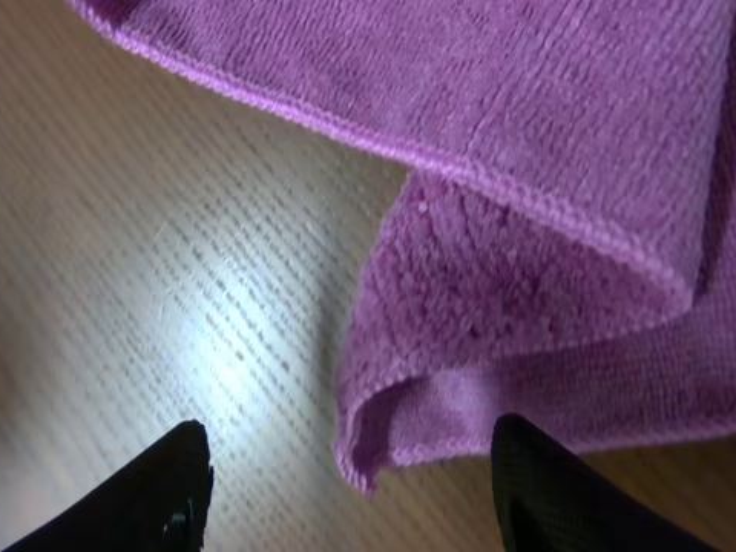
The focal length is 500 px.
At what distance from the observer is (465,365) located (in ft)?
0.321

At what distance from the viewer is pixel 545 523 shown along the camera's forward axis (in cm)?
7.4

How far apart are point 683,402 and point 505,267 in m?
0.044

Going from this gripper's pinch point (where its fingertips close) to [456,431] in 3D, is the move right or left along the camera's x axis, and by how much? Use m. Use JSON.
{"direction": "right", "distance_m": 0.027}

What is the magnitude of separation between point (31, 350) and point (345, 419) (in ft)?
0.385

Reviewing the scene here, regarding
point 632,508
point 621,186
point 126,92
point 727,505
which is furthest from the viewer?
point 126,92

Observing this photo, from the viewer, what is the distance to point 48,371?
0.515 ft

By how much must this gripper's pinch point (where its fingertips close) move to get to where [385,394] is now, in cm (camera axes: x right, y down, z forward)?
(1.0, -0.6, 2.4)

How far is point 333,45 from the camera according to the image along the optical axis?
11.9 cm

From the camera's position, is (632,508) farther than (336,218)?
No

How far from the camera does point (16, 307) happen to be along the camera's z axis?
157 mm

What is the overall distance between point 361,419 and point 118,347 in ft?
0.278

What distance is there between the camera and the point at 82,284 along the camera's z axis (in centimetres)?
15.0

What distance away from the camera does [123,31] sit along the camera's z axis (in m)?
0.125

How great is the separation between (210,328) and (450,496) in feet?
0.260

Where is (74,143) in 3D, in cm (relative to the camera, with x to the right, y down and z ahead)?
(-8.9, -4.0, 14.5)

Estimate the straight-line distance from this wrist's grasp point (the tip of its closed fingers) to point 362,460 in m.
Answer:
0.029

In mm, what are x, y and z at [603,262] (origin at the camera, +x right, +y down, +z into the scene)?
(44, -2, 95)

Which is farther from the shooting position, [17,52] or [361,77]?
[17,52]

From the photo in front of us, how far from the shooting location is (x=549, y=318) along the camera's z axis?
0.325 ft

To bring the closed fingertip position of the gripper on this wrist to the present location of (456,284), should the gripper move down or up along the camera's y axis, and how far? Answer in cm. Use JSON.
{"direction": "up", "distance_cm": 3.3}

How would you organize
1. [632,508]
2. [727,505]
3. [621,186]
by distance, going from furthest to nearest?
1. [727,505]
2. [621,186]
3. [632,508]

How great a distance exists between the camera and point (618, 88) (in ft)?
0.279

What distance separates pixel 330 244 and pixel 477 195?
0.139ft

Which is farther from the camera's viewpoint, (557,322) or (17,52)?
(17,52)

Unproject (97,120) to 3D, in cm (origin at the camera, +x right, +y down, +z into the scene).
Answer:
(-8.0, -4.6, 14.2)

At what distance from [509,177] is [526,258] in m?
0.019
